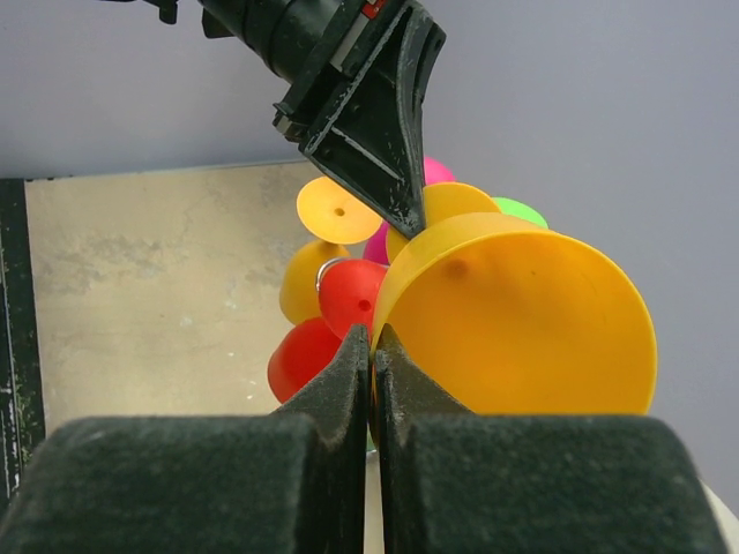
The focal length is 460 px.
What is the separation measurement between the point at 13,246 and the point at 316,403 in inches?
31.07

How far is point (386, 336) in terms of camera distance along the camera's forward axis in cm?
13.0

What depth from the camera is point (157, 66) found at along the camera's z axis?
74.4cm

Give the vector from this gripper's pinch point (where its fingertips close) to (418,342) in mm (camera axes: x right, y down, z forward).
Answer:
(18, 9, 38)

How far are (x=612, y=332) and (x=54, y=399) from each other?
634 mm

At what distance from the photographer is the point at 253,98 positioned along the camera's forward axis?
872 mm

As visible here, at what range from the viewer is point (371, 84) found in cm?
24.5

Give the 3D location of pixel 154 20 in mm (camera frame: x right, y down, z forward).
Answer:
(-343, -405, 689)

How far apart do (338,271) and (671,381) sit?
21.11 inches

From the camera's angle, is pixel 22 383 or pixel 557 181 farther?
pixel 557 181

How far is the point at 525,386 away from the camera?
170mm

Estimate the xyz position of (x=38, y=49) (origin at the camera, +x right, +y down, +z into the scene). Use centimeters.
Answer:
(-49.0, -33.9, 64.9)

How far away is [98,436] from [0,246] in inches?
32.43

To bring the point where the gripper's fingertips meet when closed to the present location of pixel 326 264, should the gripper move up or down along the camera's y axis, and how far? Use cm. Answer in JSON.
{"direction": "up", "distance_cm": 3.0}

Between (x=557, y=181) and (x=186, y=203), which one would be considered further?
(x=186, y=203)

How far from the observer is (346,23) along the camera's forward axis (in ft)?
0.74

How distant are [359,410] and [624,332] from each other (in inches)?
3.96

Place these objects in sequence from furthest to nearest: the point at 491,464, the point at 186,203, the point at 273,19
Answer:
the point at 186,203 > the point at 273,19 > the point at 491,464

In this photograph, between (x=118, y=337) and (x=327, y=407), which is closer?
(x=327, y=407)

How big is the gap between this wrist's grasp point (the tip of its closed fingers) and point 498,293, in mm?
64

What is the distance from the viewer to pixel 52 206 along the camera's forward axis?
2.390ft

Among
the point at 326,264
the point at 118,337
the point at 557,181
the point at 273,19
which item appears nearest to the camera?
the point at 273,19

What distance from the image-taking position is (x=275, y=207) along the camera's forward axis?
86.6 centimetres

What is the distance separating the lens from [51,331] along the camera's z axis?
60.0 cm

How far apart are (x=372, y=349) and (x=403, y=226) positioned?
0.15 metres

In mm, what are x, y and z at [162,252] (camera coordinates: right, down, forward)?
(-348, -50, 730)

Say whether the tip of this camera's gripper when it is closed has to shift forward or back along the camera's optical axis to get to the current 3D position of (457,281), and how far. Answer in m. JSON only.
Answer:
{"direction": "forward", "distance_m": 0.046}
